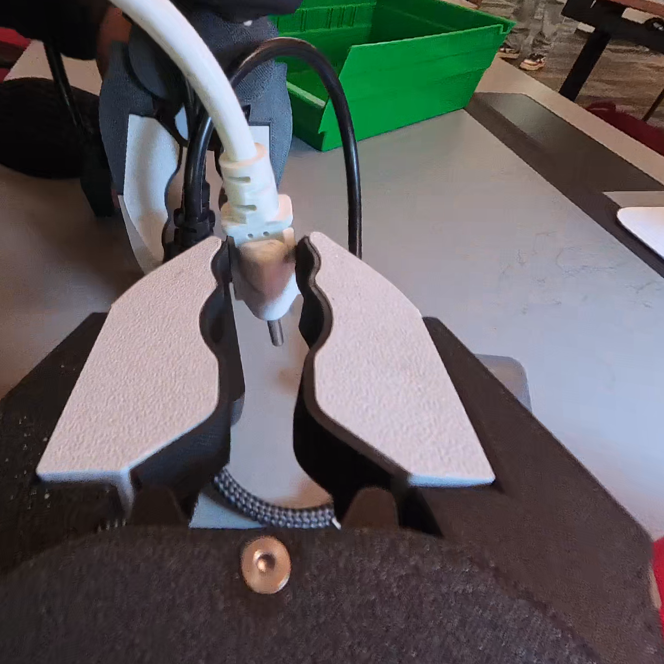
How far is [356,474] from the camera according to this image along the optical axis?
0.074 meters

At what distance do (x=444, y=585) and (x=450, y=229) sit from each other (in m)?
0.337

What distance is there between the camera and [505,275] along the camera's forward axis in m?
0.335

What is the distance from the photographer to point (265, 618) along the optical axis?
0.050 meters

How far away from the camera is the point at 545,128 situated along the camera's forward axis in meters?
0.545

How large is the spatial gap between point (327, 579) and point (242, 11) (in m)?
0.159

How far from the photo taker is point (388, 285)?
0.107 meters

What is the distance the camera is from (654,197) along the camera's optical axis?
466 millimetres

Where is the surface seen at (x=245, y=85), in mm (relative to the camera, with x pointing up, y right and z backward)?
(127, -44, -195)

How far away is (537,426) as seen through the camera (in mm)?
79

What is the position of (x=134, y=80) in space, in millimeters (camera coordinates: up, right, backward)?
(121, -95, -176)

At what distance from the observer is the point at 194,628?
4.8cm

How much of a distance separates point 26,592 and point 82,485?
0.050 feet

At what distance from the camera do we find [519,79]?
2.189ft

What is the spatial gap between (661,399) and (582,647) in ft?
0.932

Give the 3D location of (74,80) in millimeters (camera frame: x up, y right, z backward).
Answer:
(294, -299, -415)

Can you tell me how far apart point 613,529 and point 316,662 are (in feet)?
0.144
